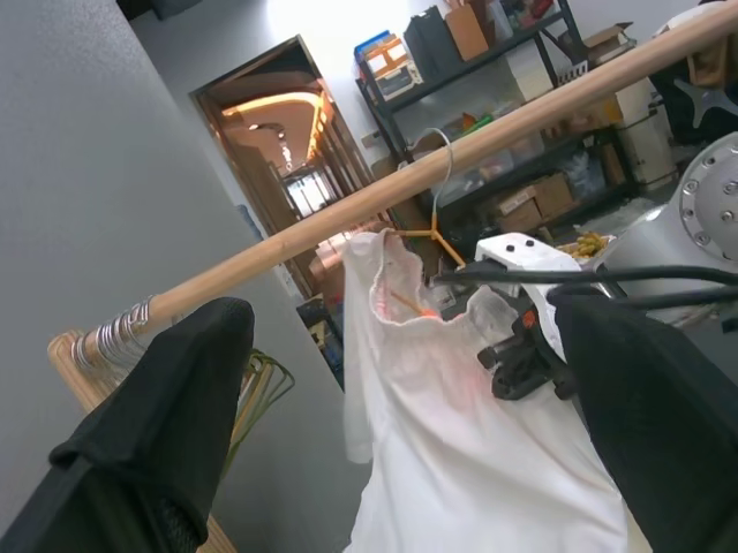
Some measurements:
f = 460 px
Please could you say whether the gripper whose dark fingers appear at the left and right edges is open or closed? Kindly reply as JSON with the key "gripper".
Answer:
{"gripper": "open"}
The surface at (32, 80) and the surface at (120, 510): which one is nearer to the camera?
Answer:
the surface at (120, 510)
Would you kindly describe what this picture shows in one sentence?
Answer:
A white garment hangs from a wooden rail between two dark gripper fingers, with part of a white robot arm, a doorway and cluttered shelves behind it.
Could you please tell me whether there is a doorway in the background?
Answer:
Yes, there is a doorway in the background.
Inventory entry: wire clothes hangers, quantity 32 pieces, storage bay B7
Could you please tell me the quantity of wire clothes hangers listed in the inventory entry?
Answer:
32 pieces
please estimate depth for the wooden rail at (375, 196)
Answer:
34.5cm
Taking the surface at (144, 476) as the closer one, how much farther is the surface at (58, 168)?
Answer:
55.4cm
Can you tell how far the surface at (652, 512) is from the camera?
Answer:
7.4cm
